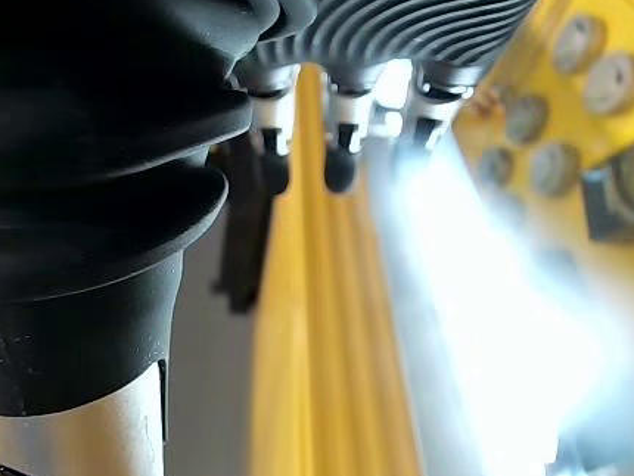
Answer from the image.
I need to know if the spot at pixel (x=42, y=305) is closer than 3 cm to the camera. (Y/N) N
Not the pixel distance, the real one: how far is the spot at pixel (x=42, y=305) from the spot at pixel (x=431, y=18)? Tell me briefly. The spot at pixel (x=42, y=305) and the spot at pixel (x=431, y=18) are 8.1 cm apart.
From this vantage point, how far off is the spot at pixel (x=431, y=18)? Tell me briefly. The z-distance from the camera to the spot at pixel (x=431, y=18) is 8.4 cm.
